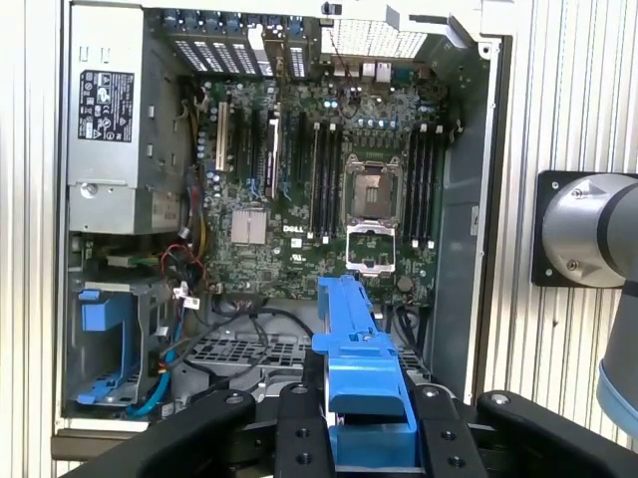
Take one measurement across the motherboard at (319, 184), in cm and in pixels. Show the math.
Physical size ≈ 25.7 cm
Edges: (318, 275), (322, 78)
Size in the image = sqrt((322 - 318)^2 + (275 - 78)^2) = 197 px
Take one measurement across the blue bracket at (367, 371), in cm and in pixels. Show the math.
Physical size ≈ 2.1 cm
Edges: (329, 379), (399, 365)
Size in the image = sqrt((399 - 329)^2 + (379 - 365)^2) = 71 px
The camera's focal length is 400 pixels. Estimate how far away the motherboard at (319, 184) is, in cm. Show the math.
Depth = focal length * physical size / size in the image = 400 * 25.7 / 197 = 52.2 cm
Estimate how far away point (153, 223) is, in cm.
41.9
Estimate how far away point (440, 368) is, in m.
0.478
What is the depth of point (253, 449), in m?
0.104
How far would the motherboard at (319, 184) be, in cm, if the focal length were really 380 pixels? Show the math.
Depth = focal length * physical size / size in the image = 380 * 25.7 / 197 = 49.6 cm
